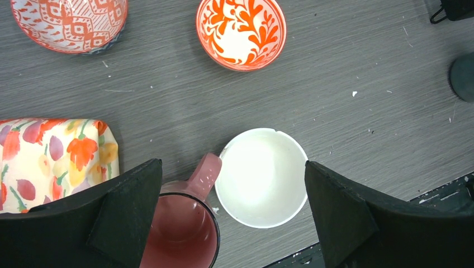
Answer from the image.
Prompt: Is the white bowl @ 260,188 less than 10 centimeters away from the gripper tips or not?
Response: no

